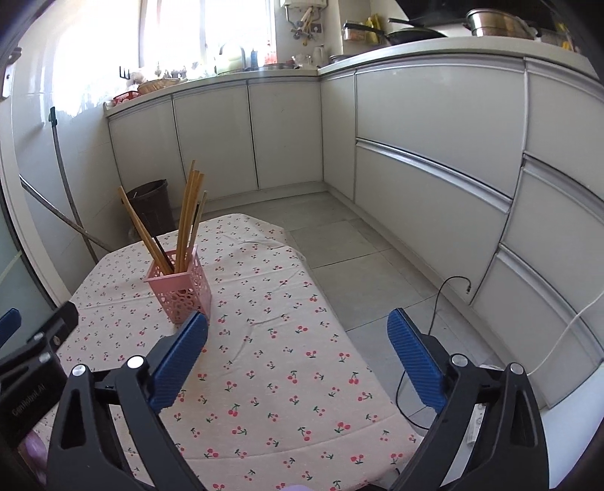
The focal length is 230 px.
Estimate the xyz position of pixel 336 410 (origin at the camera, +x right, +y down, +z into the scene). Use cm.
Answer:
(4.4, 18.5, 21.9)

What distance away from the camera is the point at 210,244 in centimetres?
52.0

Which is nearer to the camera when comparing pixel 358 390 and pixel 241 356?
pixel 358 390

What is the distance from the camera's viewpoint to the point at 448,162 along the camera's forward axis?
1.631 ft

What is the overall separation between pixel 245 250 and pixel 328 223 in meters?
0.705

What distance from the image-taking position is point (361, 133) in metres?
0.864

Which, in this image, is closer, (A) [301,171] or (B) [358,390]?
(B) [358,390]

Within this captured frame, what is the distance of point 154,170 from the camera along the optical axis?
1.052 metres

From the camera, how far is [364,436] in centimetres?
18.8

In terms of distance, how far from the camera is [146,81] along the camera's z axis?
109.4 cm

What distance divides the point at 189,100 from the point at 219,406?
127.0cm

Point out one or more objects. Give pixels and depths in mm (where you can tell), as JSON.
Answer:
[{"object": "cable", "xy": [434, 313]}, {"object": "tablecloth", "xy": [272, 363], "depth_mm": 281}]

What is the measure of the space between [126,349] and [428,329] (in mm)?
736

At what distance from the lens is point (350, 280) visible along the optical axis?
0.787 metres

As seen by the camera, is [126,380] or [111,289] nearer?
[126,380]

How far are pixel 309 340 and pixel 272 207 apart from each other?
42.90 inches

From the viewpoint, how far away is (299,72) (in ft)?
3.249

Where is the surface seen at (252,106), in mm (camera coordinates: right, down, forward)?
(-239, -755, 1046)
